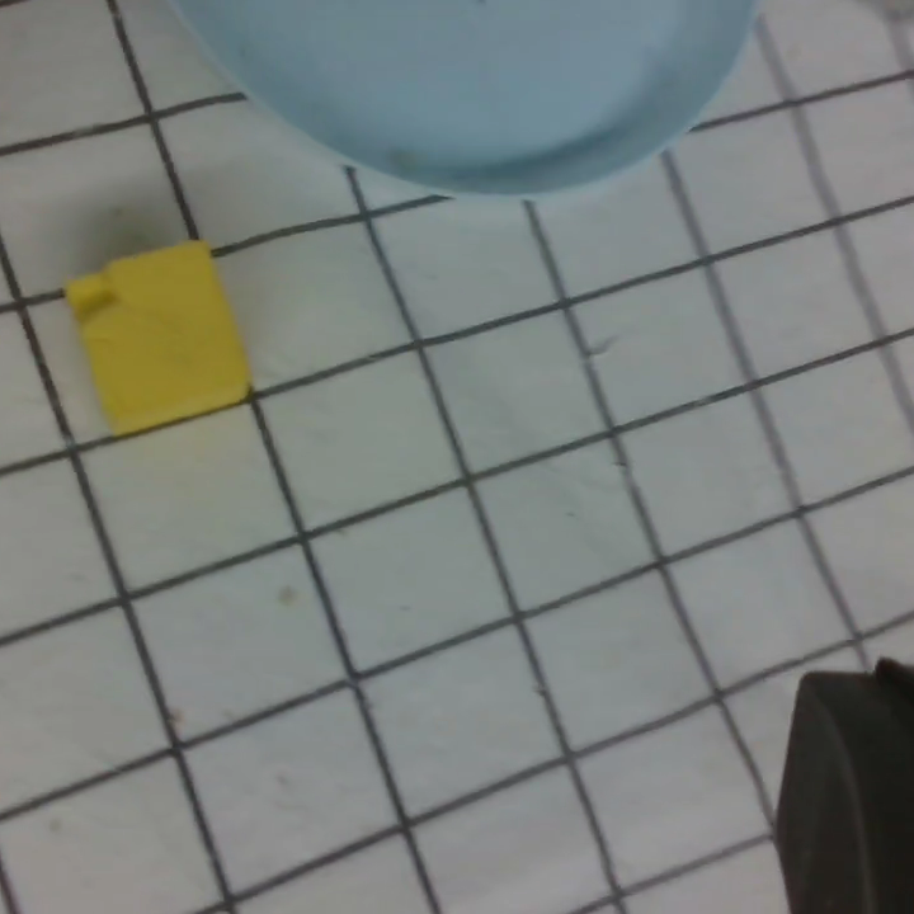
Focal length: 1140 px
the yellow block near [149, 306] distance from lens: 0.279 meters
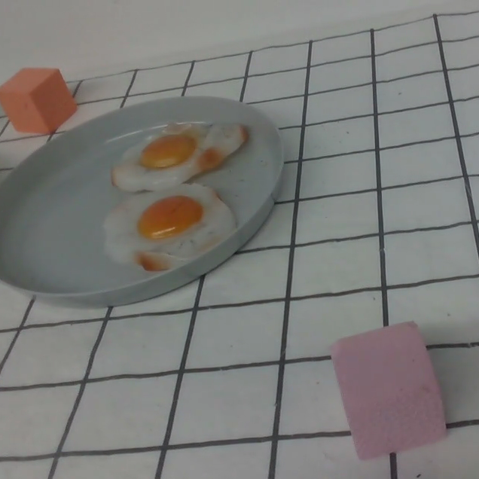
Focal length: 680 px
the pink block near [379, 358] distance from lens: 0.253 meters
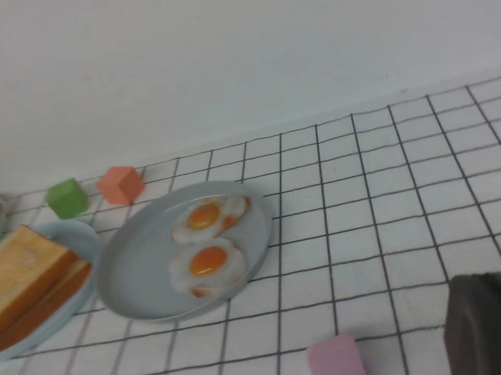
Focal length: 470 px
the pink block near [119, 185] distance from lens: 0.582 meters
